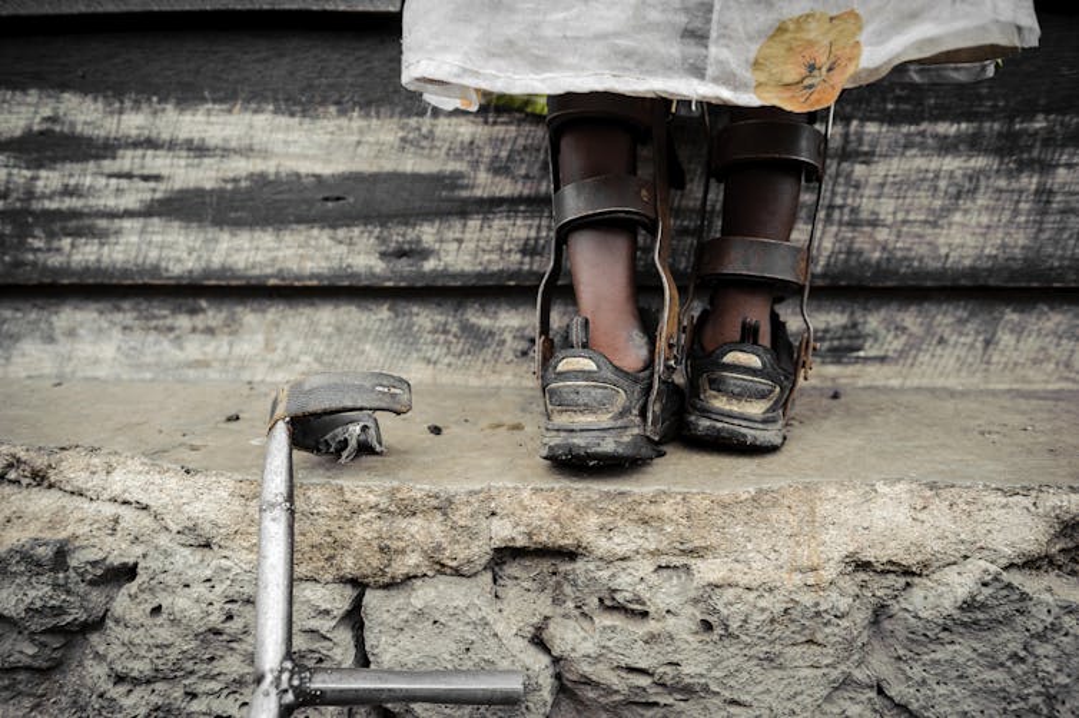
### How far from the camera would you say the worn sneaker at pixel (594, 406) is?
731 mm

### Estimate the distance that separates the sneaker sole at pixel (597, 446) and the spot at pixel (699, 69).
233 mm

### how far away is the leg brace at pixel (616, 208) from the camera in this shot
764 mm

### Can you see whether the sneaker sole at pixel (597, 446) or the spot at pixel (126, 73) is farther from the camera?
the spot at pixel (126, 73)

